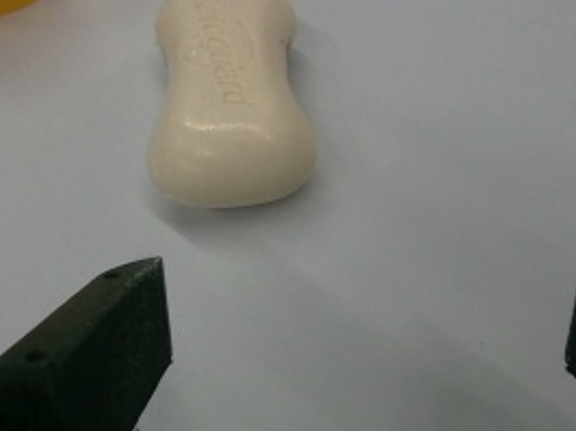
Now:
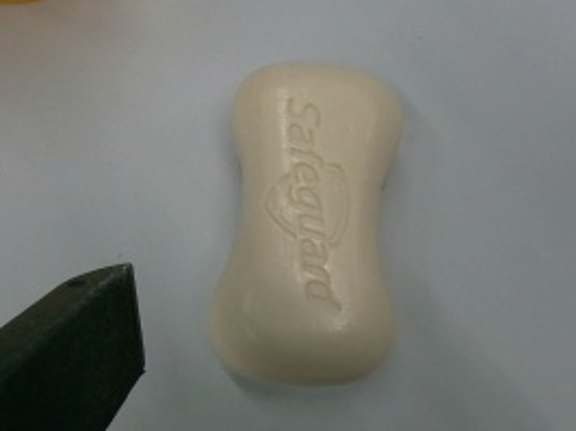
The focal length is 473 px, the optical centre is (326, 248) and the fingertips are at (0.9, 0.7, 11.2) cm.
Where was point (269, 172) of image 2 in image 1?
[183, 35]
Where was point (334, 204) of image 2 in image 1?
[239, 45]
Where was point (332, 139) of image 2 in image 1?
[231, 8]
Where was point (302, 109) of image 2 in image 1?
out of view
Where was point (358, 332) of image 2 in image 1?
[275, 125]
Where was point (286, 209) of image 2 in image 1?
[200, 52]
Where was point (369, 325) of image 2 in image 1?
[284, 121]
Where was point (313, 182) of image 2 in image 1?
[219, 34]
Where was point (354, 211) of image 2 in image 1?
[256, 48]
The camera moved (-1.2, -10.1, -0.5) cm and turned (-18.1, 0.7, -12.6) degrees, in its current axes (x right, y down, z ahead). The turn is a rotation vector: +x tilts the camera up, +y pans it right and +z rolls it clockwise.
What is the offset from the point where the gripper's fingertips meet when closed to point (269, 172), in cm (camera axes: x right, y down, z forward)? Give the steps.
Same point in image 1: (183, 35)
Lens distortion: small
With the camera's turn undone = (183, 35) rotated by (18.1, -0.7, 12.6) degrees = (222, -221)
Disparity in y = -221 - 172 = -393 px
Pixels from centre = -221 - 248 = -469 px
Depth = (focal length * move down - pixels from centre * move ahead) / disparity = (473 * (-10.1) - (-469) * (-0.5)) / (-393) = (-4777.3 - 234.5) / (-393) = -5011.8 / (-393) = 12.8 cm
Right of the camera = (x - centre x) * depth / focal length = (269 - 326) * 12.8 / 473 = -1.5 cm
Down from the camera = (y - centre y) * depth / focal length = (172 - 248) * 12.8 / 473 = -2.1 cm
From the fingertips = (right, down, depth) - fingertips = (-1.5, -2.1, 12.8) - (0.9, 0.7, 11.2) = (-2.4, -2.8, 1.6) cm
Would the fingertips close on that exact spot? no
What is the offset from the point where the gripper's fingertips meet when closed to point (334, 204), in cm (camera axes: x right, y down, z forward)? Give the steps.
Same point in image 1: (239, 45)
Lens distortion: small
With the camera's turn undone = (239, 45) rotated by (18.1, -0.7, 12.6) degrees = (289, -188)
Disparity in y = -188 - 204 = -392 px
Pixels from centre = -188 - 248 = -436 px
Depth = (focal length * move down - pixels from centre * move ahead) / disparity = (473 * (-10.1) - (-436) * (-0.5)) / (-392) = (-4777.3 - 218) / (-392) = -4995.3 / (-392) = 12.7 cm
Right of the camera = (x - centre x) * depth / focal length = (334 - 326) * 12.7 / 473 = 0.2 cm
Down from the camera = (y - centre y) * depth / focal length = (204 - 248) * 12.7 / 473 = -1.2 cm
From the fingertips = (right, down, depth) - fingertips = (0.2, -1.2, 12.7) - (0.9, 0.7, 11.2) = (-0.7, -1.9, 1.5) cm
Would the fingertips close on that exact spot? no
